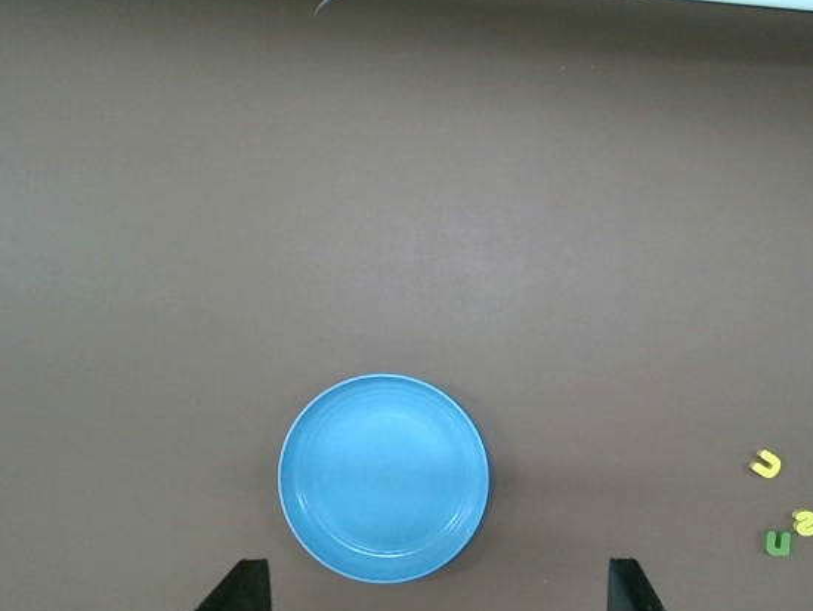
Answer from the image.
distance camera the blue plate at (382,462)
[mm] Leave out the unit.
556

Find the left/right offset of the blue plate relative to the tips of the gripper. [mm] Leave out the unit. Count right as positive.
-83

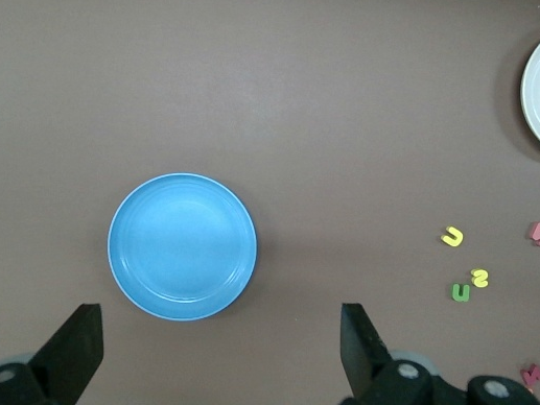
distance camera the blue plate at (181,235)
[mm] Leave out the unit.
556

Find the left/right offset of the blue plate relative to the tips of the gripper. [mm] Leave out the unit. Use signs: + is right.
-83

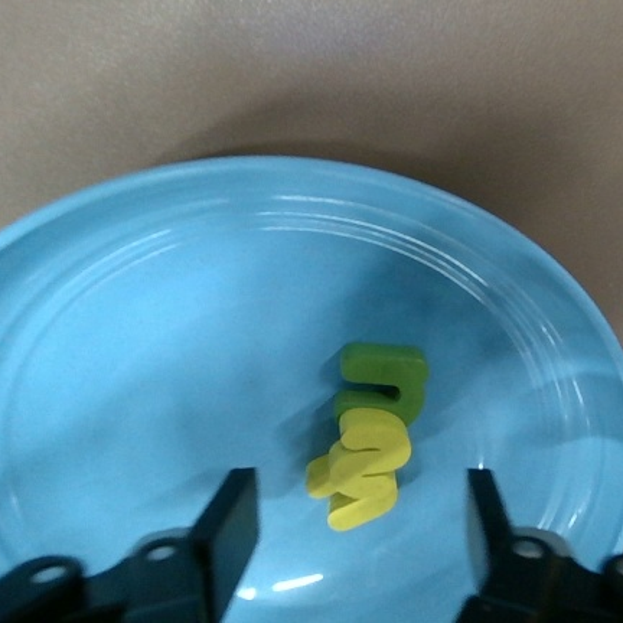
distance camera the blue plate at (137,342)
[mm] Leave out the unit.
145

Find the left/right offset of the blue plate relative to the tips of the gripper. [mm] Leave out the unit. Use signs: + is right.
-57

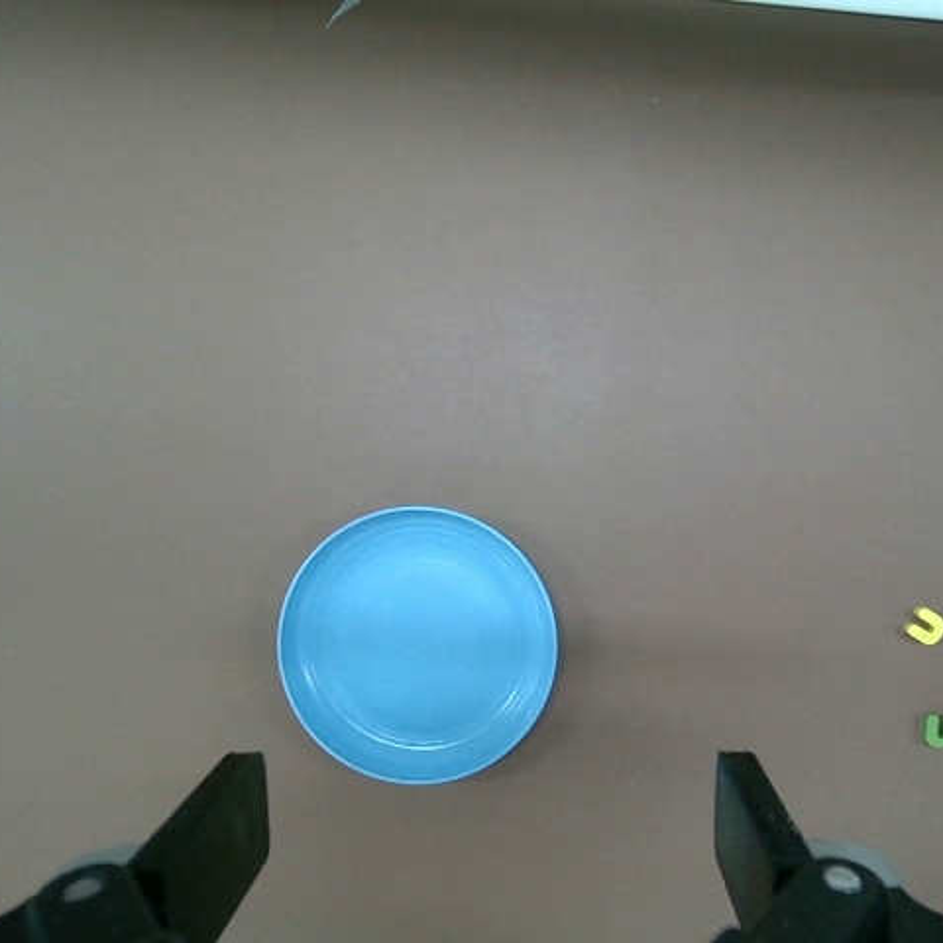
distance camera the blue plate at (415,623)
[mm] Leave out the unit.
557

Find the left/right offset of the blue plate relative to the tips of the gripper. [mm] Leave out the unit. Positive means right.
-83

